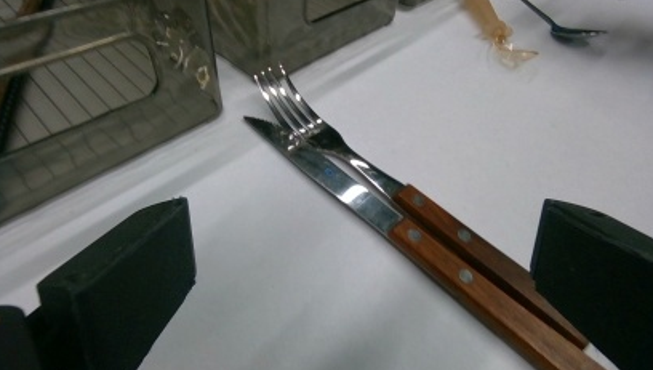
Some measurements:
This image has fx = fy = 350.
Please report the distance between the lens and the wooden-handled knife at [439, 260]. [m] Leave out the unit. -> 0.150
how far away is the wooden-handled knife at [439, 260] from the spot at pixel [237, 239]
[m] Leave out the unit. -> 0.090
Estimate the camera's range to the spot at pixel [592, 362]. [m] Leave out the unit. -> 0.129
Kindly provide the distance between the spot at pixel [399, 120] and the spot at pixel [420, 42]. [m] Leave out the unit. -> 0.104
Check which of the spot at pixel [578, 239] and the spot at pixel [215, 151] is farther from the camera. -> spot at pixel [215, 151]
